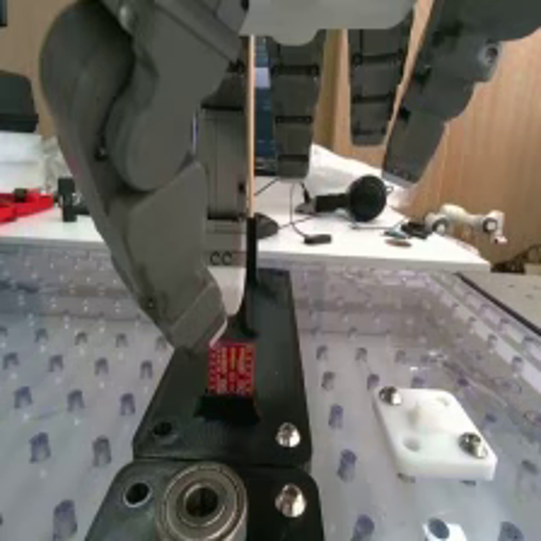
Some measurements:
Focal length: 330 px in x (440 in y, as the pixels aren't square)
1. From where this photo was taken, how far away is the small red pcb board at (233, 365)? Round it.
0.14 metres
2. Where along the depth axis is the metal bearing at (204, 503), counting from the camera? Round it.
0.09 metres
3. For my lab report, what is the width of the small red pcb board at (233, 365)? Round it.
0.02 metres
